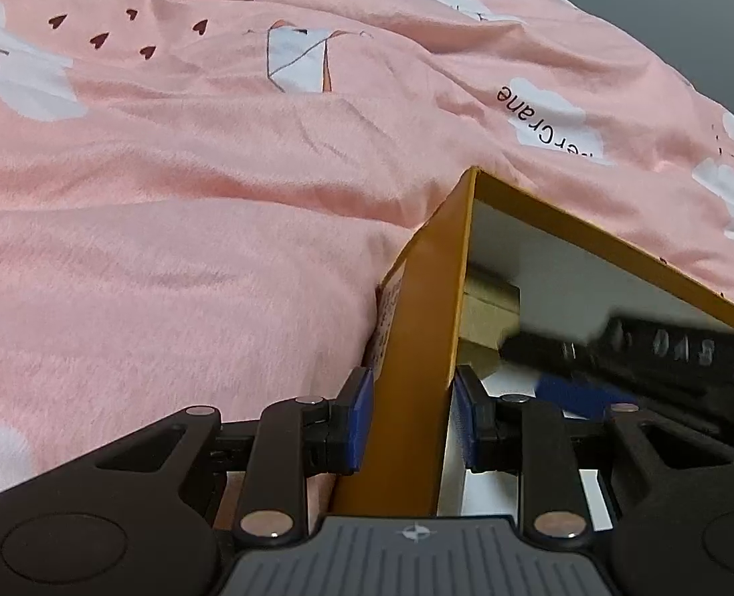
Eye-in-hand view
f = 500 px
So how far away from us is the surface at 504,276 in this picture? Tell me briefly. That's 26.0 centimeters.
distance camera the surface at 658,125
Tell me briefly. The depth is 51.1 centimeters.
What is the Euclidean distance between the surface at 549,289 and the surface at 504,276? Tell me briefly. It's about 2.7 centimeters.
